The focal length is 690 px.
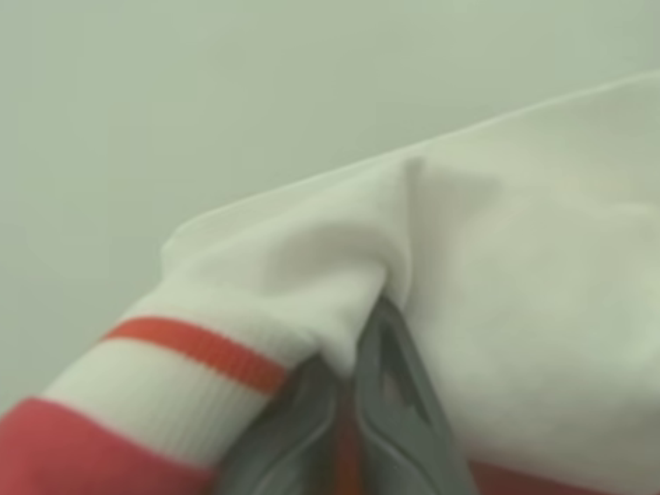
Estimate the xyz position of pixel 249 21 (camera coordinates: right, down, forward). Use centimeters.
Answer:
(-6.1, -17.5, 55.4)

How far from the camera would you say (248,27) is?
55.2cm

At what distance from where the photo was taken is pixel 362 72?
1.847 ft

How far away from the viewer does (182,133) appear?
1.708 ft

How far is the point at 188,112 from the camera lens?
1.729ft

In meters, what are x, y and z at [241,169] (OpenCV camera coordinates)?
(-0.064, -0.057, 0.517)

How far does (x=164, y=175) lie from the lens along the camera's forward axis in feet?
1.672

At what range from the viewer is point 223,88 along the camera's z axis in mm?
535

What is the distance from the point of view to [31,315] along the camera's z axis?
45.5cm

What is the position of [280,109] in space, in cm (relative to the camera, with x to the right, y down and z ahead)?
(-3.7, -10.4, 53.6)

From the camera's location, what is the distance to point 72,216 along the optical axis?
19.07 inches

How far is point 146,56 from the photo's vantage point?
1.753ft
